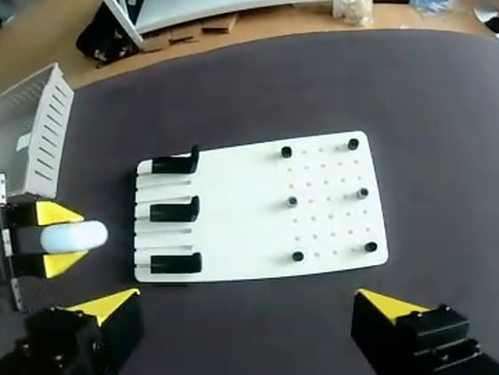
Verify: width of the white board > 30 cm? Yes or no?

No

